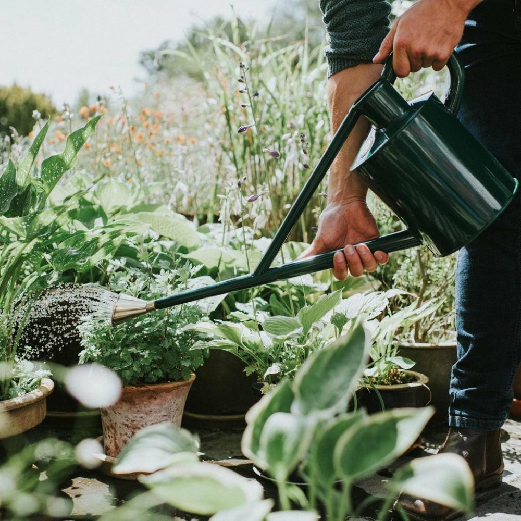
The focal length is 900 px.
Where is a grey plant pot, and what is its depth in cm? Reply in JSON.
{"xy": [434, 370], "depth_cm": 190.4}
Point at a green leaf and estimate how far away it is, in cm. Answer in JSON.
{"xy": [202, 487], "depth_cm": 85.2}
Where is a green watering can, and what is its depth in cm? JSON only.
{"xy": [399, 176], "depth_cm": 132.9}
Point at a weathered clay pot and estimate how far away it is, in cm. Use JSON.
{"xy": [143, 411], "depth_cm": 167.0}
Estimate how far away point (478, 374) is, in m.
1.553
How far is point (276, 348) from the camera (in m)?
1.684
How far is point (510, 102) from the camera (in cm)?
154.0
